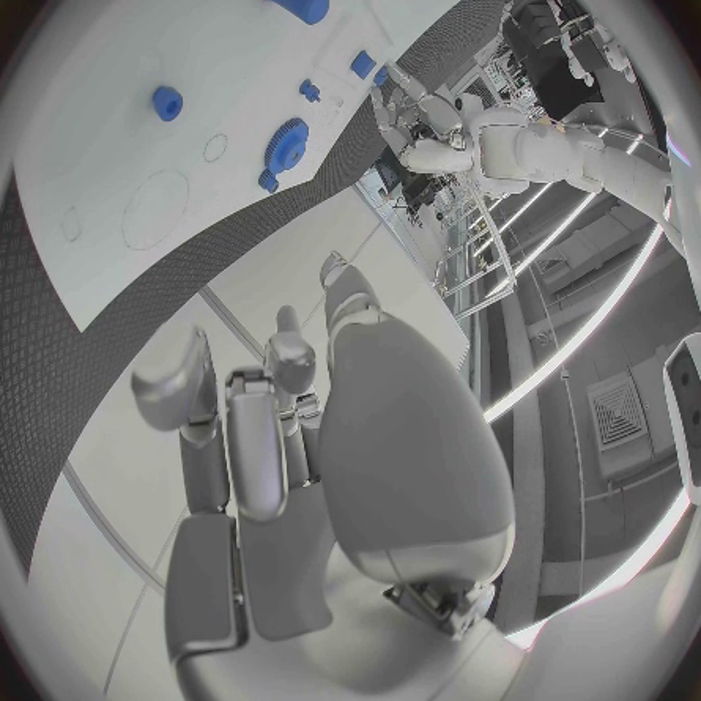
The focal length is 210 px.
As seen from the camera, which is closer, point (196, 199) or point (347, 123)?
point (196, 199)

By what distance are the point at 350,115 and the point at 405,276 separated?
1119mm

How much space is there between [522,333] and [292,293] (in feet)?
10.211

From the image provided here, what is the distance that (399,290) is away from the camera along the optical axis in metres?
1.337

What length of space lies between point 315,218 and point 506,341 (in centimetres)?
298.7

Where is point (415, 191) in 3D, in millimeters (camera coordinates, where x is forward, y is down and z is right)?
(1756, -1205, 611)

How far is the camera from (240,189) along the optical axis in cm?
21.9

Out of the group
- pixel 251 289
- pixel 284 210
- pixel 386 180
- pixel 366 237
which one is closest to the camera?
pixel 284 210

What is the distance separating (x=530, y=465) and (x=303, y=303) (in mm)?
2528

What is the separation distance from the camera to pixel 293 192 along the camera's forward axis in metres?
0.381

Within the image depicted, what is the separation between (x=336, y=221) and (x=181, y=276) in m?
1.103

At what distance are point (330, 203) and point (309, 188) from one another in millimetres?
827

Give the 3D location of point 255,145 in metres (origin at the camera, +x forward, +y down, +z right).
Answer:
(0.178, -0.179, -0.102)

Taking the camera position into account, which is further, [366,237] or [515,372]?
[515,372]

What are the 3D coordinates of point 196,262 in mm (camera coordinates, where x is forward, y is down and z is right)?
(253, -104, -224)

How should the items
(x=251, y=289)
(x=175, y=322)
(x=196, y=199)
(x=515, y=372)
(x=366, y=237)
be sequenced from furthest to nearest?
(x=515, y=372) → (x=366, y=237) → (x=251, y=289) → (x=175, y=322) → (x=196, y=199)

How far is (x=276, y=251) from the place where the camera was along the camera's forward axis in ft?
3.352

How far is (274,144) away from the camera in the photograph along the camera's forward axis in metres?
0.190

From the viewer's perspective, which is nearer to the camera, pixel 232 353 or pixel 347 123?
pixel 347 123

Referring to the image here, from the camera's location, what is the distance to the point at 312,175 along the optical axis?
0.375 m

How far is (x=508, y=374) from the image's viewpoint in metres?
2.421

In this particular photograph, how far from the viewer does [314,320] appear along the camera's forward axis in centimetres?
115.7

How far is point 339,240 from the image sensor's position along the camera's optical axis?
47.73 inches
